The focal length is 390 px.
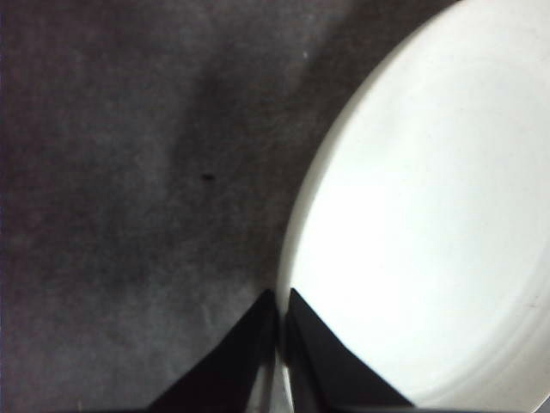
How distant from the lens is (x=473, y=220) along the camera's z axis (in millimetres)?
173

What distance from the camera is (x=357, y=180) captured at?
0.136 meters

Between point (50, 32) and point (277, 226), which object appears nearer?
point (50, 32)

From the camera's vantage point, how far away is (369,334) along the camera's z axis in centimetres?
16.1

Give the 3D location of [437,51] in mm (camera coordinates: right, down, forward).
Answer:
(49, -49, 123)

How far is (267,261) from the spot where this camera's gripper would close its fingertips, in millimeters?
17

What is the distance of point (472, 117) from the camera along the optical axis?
0.491 ft

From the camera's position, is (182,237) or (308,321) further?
(182,237)

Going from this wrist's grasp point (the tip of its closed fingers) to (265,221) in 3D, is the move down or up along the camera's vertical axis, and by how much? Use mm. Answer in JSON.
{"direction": "up", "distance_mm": 25}

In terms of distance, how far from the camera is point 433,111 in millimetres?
139

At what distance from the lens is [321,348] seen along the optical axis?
8.5cm

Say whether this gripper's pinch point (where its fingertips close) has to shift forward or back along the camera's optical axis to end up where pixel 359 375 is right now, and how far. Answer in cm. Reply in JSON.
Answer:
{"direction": "back", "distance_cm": 4.8}

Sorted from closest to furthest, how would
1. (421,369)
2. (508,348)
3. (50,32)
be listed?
1. (50,32)
2. (421,369)
3. (508,348)

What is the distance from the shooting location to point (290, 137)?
126 mm

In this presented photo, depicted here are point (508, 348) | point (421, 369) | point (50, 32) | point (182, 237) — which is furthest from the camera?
point (508, 348)

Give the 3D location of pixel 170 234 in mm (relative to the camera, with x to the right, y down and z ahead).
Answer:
(-33, 8, 117)

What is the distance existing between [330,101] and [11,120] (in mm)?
89

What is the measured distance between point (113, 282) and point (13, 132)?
47mm

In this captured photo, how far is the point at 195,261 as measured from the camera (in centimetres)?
12.4

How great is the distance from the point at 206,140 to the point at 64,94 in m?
0.037

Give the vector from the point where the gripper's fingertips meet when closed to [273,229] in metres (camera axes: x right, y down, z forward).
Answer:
(-0.004, -0.022, 0.010)

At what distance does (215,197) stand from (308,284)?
0.150ft

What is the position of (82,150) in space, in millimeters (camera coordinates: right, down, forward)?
(-51, -15, 100)

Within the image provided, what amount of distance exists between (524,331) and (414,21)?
0.176m

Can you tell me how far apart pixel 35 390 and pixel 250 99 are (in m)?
0.105

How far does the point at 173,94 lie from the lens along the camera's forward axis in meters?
0.107
